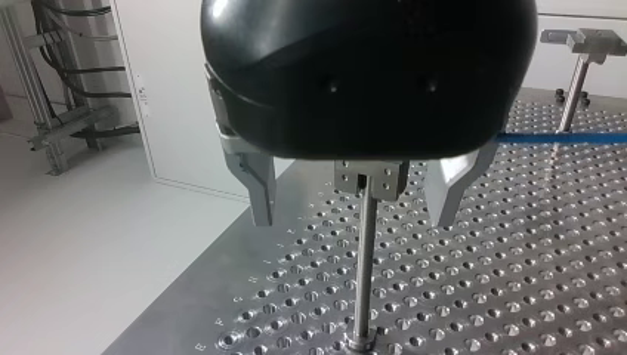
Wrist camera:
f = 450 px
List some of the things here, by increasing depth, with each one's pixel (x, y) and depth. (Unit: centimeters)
1. metal post with clamp: [592, 46], 41.4 cm
2. white cabinet: [163, 53], 142.7 cm
3. metal frame stand: [49, 135], 172.1 cm

